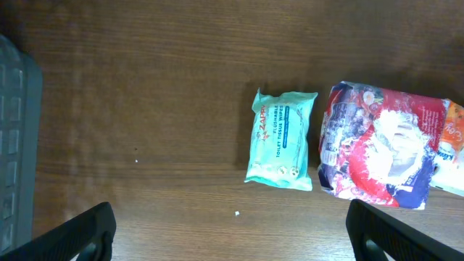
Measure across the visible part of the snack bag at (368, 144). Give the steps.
Physical span ≈ 12.4 cm
Edges: (321, 135), (434, 157)
Span in pixels = √((434 − 321)² + (157 − 135)²) = 115 px
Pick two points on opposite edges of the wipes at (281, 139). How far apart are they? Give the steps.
Physical span ≈ 11.8 cm
Edges: (278, 187), (284, 93)
Span in pixels = √((284 − 278)² + (187 − 93)²) = 94 px
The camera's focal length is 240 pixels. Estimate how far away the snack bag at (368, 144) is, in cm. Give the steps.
Depth = focal length × physical span / span in pixels = 240 × 12.4 / 115 = 25.9 cm
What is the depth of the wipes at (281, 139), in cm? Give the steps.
Depth = focal length × physical span / span in pixels = 240 × 11.8 / 94 = 30.1 cm
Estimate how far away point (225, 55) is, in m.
0.315
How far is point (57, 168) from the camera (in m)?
0.316
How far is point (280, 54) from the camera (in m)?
0.316
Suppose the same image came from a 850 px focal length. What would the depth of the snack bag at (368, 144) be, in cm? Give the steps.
Depth = focal length × physical span / span in pixels = 850 × 12.4 / 115 = 91.7 cm
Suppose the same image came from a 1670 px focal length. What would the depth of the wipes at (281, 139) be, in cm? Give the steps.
Depth = focal length × physical span / span in pixels = 1670 × 11.8 / 94 = 209.6 cm
